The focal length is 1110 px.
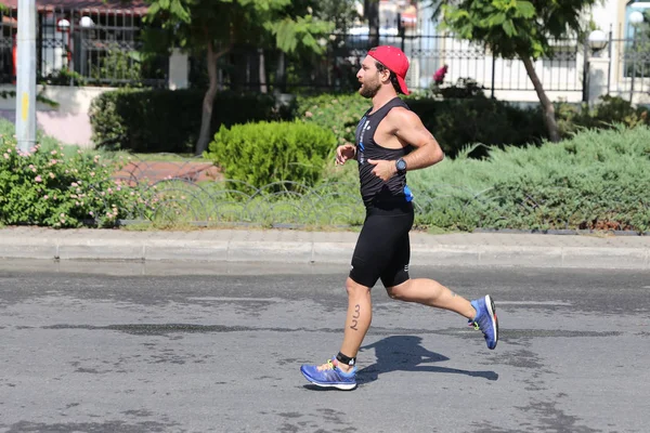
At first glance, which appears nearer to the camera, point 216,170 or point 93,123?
point 216,170

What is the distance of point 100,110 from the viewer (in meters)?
21.4

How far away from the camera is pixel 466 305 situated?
6.17 m

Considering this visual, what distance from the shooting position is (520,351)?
23.4 ft

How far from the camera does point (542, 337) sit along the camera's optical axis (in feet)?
24.8

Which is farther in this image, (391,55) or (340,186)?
(340,186)

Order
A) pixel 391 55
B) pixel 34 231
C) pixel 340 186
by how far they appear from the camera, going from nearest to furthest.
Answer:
pixel 391 55
pixel 34 231
pixel 340 186

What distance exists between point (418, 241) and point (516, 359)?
4258 mm

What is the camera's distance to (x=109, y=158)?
41.8 ft

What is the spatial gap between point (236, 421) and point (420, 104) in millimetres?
15855

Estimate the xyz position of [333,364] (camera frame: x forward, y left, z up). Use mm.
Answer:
(5957, -43, -790)

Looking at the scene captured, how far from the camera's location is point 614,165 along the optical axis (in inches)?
481

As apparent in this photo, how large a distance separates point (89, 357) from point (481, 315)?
7.74ft

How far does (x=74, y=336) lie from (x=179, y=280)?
2330 mm

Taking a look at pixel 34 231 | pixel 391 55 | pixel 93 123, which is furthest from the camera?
pixel 93 123

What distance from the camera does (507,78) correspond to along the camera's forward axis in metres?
33.5

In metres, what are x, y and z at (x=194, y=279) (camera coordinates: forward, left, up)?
(9.68, 1.13, -0.55)

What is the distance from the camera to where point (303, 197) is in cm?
1232

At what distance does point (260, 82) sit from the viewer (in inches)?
885

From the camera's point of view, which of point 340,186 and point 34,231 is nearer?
point 34,231

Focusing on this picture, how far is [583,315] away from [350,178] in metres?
6.14

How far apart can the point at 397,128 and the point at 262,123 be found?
30.4 feet

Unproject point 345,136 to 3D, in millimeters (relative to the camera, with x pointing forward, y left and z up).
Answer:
(19969, -359, 1426)
